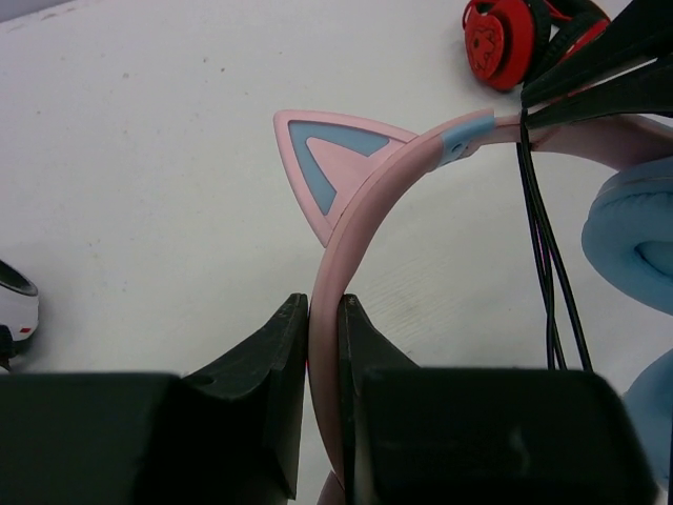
In camera coordinates, the spot at pixel (279,305) has a depth of 13.8 in.
Between the spot at pixel (548,101) and the spot at pixel (398,334), the one more in the foreground is the spot at pixel (548,101).
In the comparison between the spot at pixel (408,328) and the spot at pixel (379,81), the closer to the camera is the spot at pixel (408,328).
The nearer to the camera, of the spot at pixel (268,484) and the spot at pixel (431,325), is the spot at pixel (268,484).
The estimated distance from the spot at pixel (268,484) to the spot at pixel (279,305) is 10.9 in.
